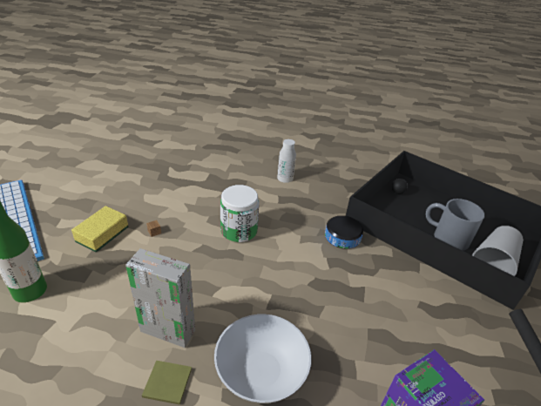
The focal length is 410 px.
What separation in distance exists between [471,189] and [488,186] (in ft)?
0.139

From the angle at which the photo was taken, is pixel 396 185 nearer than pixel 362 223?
No

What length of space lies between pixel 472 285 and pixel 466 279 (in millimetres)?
17

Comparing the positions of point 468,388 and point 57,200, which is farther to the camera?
point 57,200

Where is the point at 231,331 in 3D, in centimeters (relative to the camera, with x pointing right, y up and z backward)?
(-6.7, -21.9, -70.1)

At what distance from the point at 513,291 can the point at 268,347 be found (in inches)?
19.58

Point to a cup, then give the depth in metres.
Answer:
(505, 243), 0.853 metres

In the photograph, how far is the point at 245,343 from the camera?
0.715 m

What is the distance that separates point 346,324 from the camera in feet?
2.539

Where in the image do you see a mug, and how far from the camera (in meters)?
(456, 226), 0.914 meters

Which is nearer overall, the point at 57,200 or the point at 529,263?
the point at 529,263

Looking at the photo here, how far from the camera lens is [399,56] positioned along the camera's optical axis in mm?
2050

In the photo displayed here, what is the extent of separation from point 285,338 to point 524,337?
15.04 inches

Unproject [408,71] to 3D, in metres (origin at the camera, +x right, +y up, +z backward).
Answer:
(0.631, 0.600, -1.880)

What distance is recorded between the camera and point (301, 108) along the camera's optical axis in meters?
1.501

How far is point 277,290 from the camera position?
827 mm

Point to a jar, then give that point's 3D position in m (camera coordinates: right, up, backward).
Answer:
(239, 213), at (-0.066, -0.023, -0.873)

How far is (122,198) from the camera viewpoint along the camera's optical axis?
3.368ft

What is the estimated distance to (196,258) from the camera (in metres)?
0.883

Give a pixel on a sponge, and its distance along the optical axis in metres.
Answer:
(100,228), 0.882 metres

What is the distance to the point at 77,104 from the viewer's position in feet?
4.611
